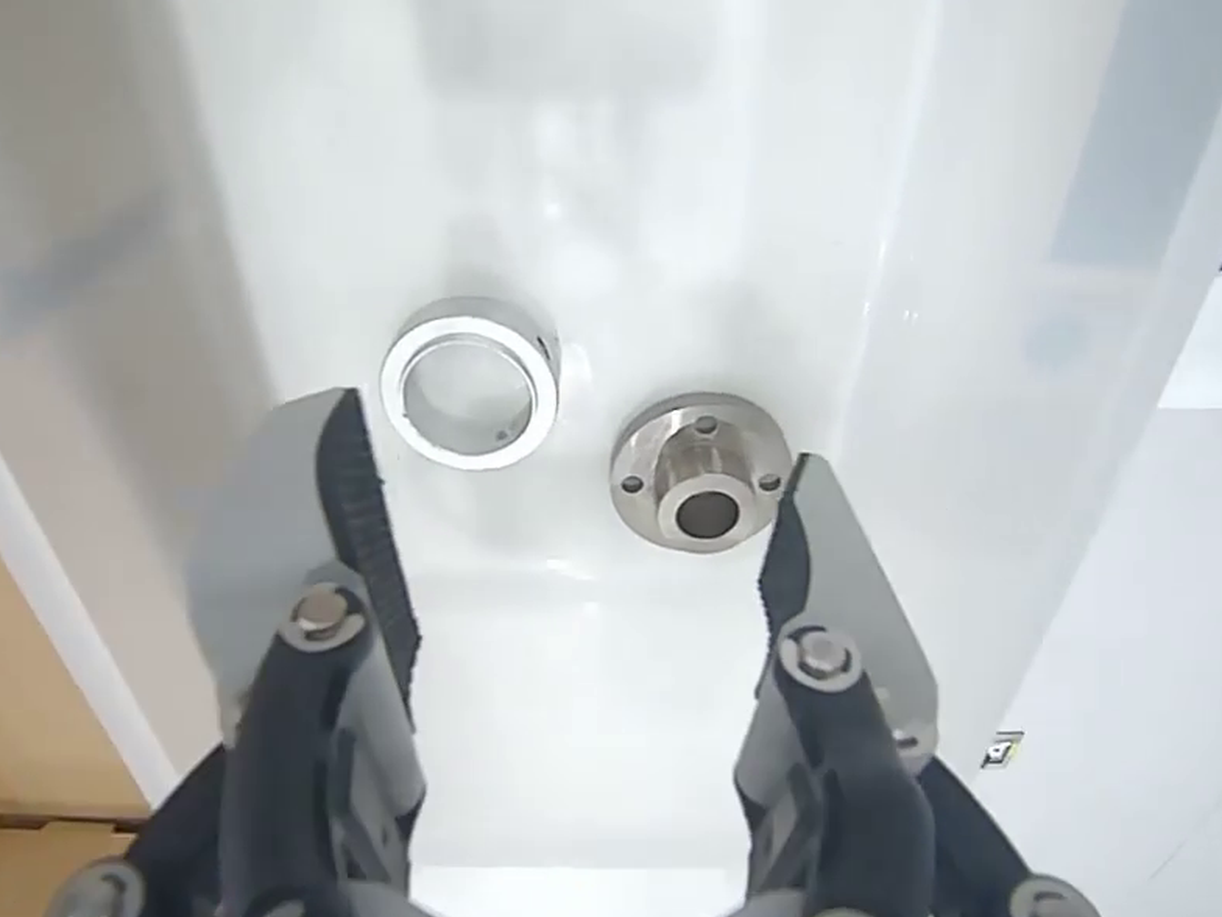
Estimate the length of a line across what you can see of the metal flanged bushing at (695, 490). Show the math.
True span ≈ 4.6 cm
Endpoints: (684, 549), (715, 394)
Span in the image = sqrt((715 - 684)^2 + (549 - 394)^2) = 158 px
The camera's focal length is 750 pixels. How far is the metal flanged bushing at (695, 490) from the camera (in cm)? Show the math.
Depth = focal length * true span / span in the image = 750 * 4.6 / 158 = 21.8 cm
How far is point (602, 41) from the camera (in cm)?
16.7
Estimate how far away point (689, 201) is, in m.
0.186
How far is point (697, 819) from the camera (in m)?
0.361
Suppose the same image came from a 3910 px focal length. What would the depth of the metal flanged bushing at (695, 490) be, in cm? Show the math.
Depth = focal length * true span / span in the image = 3910 * 4.6 / 158 = 113.8 cm
